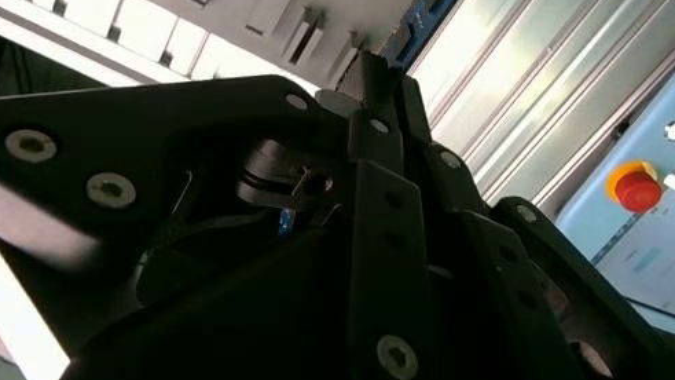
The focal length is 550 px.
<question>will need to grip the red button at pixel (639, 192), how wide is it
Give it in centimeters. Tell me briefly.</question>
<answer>To grasp the red button at pixel (639, 192), the gripper must open about 2.7 centimeters.</answer>
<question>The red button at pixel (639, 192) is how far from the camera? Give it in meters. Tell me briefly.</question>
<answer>The distance from the camera to the red button at pixel (639, 192) is 0.383 meters.</answer>
